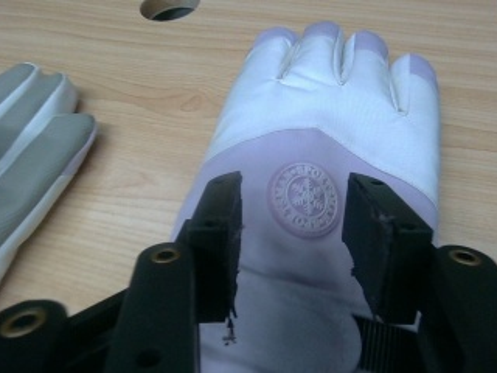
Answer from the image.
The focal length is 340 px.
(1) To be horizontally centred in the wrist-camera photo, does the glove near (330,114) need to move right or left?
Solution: left
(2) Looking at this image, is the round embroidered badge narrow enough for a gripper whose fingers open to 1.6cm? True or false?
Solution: False.
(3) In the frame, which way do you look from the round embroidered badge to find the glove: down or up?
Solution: up
